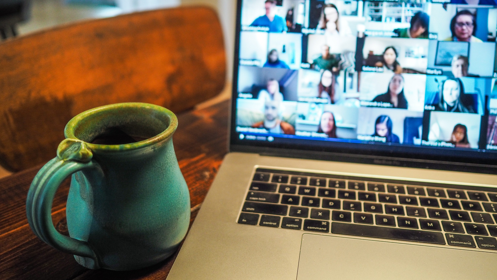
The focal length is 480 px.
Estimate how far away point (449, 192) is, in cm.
44.9
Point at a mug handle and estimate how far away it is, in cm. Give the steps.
Pixel: (46, 193)
Edges: (53, 246), (63, 140)
Size in the image = √((63 − 53)² + (246 − 140)²) = 106 px
True size ≈ 6.9 cm
Depth = focal length × true size ÷ size in the image = 480 × 6.9 ÷ 106 = 31.2 cm
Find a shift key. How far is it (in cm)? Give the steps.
Pixel: (265, 208)
Edges: (243, 206), (288, 209)
Size in the image = √((288 − 243)² + (209 − 206)²) = 45 px
True size ≈ 4.0 cm
Depth = focal length × true size ÷ size in the image = 480 × 4.0 ÷ 45 = 42.7 cm
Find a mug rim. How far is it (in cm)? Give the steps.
Pixel: (127, 146)
Edges: (64, 130), (177, 125)
Size in the image = √((177 − 64)² + (130 − 125)²) = 113 px
True size ≈ 8.0 cm
Depth = focal length × true size ÷ size in the image = 480 × 8.0 ÷ 113 = 34.0 cm
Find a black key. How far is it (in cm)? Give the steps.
Pixel: (388, 232)
Edges: (331, 226), (445, 240)
Size in the image = √((445 − 331)² + (240 − 226)²) = 115 px
True size ≈ 9.4 cm
Depth = focal length × true size ÷ size in the image = 480 × 9.4 ÷ 115 = 39.2 cm
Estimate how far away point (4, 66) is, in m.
0.64
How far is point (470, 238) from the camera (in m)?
0.39
